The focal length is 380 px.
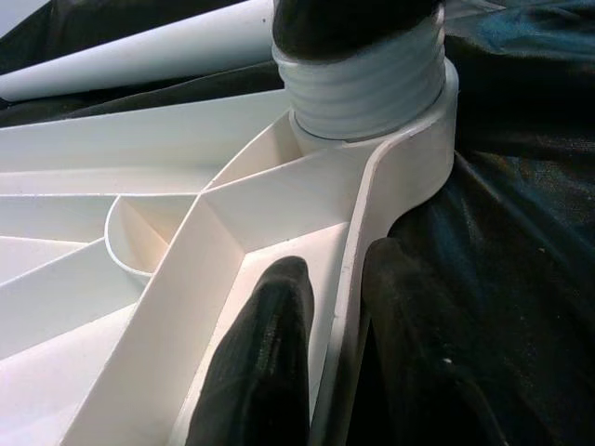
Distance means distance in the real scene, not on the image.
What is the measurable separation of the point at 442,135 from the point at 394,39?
38 millimetres

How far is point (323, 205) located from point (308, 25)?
0.064 m

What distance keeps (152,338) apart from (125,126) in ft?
0.502

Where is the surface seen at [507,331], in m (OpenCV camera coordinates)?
(0.055, 0.029, 0.102)

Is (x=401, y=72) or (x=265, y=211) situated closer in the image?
(x=401, y=72)

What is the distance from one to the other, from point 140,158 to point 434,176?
0.185 m

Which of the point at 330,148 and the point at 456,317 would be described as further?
the point at 330,148

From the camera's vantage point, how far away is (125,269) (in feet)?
0.473

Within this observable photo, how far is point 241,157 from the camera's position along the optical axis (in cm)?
15.7

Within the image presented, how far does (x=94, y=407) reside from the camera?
102mm

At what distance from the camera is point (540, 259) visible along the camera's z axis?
110 millimetres

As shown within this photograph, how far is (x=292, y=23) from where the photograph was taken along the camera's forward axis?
0.103 meters

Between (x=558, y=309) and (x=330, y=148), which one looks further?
(x=330, y=148)

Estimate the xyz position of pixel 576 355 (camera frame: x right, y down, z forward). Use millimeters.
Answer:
(67, 32, 93)

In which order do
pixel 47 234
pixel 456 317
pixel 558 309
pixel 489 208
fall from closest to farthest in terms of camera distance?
pixel 456 317 → pixel 558 309 → pixel 489 208 → pixel 47 234

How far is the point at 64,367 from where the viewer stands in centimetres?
15.9

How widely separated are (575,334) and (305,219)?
0.299 ft

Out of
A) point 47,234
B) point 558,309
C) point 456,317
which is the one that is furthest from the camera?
point 47,234

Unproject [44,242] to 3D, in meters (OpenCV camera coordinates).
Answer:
(-0.144, 0.011, 0.211)

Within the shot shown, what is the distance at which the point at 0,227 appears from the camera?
216mm

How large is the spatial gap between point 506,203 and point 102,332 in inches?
6.48

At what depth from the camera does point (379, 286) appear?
8.1 centimetres

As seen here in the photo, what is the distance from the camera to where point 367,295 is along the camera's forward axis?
0.087 metres
